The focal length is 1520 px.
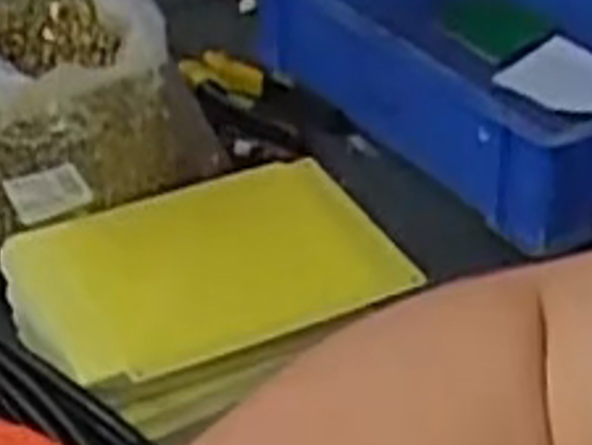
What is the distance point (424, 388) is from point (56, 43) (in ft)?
1.526

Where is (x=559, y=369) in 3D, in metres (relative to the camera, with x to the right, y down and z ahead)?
(0.068, 0.038, 0.397)

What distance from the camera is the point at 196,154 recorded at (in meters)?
0.809

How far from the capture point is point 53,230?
0.773 m

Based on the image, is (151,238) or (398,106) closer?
(151,238)

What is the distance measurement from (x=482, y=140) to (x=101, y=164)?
0.716ft

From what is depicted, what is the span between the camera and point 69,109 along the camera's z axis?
28.67 inches

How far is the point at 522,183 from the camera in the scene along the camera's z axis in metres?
0.839

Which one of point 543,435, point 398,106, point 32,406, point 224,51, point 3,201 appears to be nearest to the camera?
point 543,435

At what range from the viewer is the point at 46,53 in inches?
31.78

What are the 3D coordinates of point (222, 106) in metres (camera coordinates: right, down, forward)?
(-0.044, -0.069, 0.901)

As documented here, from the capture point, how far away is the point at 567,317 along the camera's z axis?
0.399m

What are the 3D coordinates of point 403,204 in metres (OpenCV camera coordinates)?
(0.064, -0.011, 0.911)

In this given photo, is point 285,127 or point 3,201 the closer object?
point 3,201

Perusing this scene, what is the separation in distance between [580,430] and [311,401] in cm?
7.0

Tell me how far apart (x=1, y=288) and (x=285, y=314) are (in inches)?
5.95

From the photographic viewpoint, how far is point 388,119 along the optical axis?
0.869 metres

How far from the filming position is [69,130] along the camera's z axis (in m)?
0.736

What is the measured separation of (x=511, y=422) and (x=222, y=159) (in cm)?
51.6

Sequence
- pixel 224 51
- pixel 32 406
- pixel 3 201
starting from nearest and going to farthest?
pixel 32 406
pixel 3 201
pixel 224 51

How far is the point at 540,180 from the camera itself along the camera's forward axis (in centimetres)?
81.1

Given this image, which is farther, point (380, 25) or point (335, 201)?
point (380, 25)

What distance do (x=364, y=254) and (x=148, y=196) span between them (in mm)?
120
